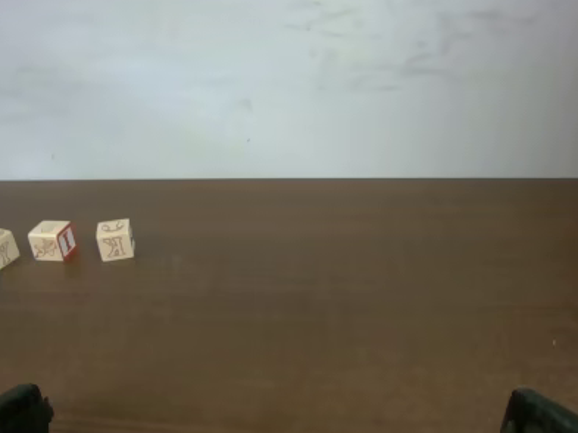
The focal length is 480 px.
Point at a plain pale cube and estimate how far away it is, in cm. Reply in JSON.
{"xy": [115, 234], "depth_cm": 45.5}
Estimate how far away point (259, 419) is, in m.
0.298
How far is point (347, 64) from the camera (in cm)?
55.1
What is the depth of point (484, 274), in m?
0.425
